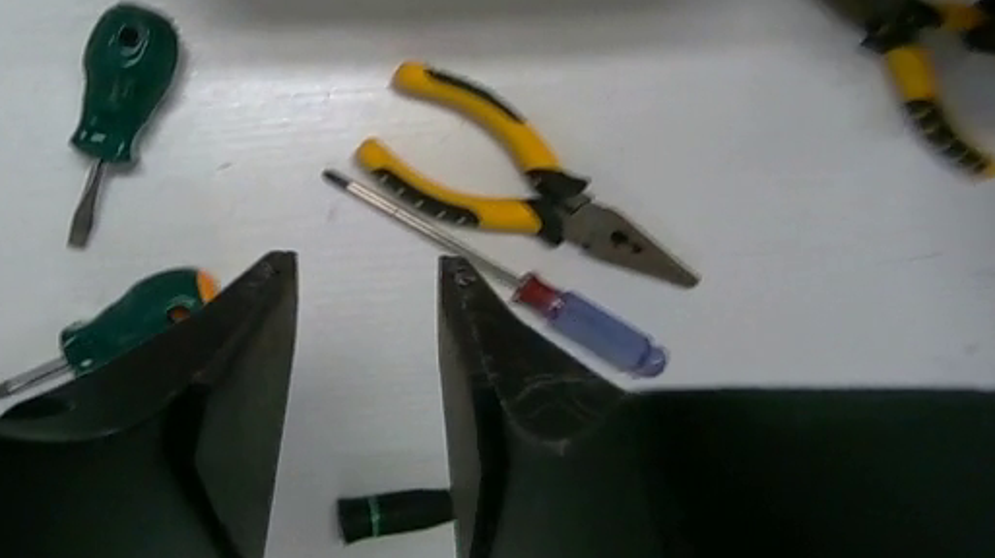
[request] Please say if the red-blue screwdriver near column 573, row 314 is on the left or right of the tool.
[A] right
[B] left
[reply] [A] right
[request] Is the green handle near column 132, row 43 less than 83 mm from where the fingers end?
[A] Yes
[B] No
[reply] [B] No
[request] By how much should the gripper move forward to bring its tips level with the red-blue screwdriver?
[A] 85 mm
[B] 538 mm
[C] 157 mm
[D] 290 mm
[reply] [A] 85 mm
[request] Give the depth of the pliers near column 559, row 216 relative to the camera.
[A] 209 mm
[B] 330 mm
[C] 522 mm
[D] 825 mm
[reply] [B] 330 mm
[request] Need the left-right offset of the pliers near column 559, row 216 wrt the fingertips.
[A] right: 77 mm
[B] left: 77 mm
[reply] [A] right: 77 mm
